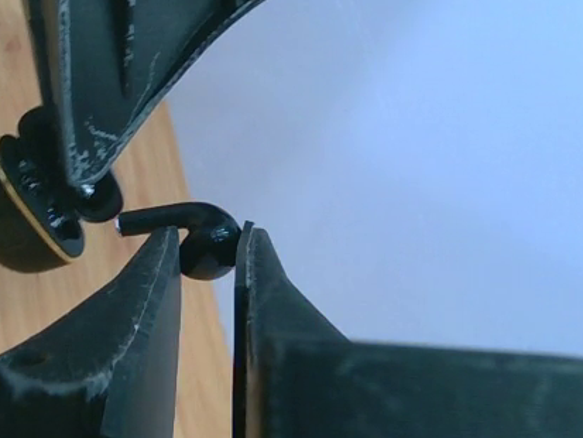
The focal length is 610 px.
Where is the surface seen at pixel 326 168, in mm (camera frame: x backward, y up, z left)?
(-634, 53, -35)

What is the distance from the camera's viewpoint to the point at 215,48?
678 mm

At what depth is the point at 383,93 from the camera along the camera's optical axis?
2.015 ft

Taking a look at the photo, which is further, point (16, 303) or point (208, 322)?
point (208, 322)

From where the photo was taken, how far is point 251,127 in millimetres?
664

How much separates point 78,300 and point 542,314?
1.309 feet

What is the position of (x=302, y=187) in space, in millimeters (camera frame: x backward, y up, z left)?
(-642, 34, -10)

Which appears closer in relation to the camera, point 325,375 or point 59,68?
point 325,375

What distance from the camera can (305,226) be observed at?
64.1 centimetres

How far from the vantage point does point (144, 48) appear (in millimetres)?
197

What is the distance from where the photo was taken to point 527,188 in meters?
0.570

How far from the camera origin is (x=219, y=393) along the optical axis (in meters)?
0.621

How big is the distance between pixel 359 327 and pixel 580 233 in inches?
8.52

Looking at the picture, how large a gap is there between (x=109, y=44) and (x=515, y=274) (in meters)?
0.474

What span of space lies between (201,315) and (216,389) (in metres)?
0.074

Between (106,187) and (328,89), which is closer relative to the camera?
(106,187)

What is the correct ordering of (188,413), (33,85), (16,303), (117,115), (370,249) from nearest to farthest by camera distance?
(117,115) < (16,303) < (33,85) < (188,413) < (370,249)

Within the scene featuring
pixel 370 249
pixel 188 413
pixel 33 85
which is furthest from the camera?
pixel 370 249

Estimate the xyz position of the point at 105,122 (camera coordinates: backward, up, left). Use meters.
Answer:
(-0.202, 0.033, 0.064)

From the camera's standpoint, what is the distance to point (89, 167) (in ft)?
0.676

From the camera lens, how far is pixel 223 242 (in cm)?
13.9

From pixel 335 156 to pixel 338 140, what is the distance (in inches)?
0.64

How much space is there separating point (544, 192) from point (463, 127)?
0.298 ft
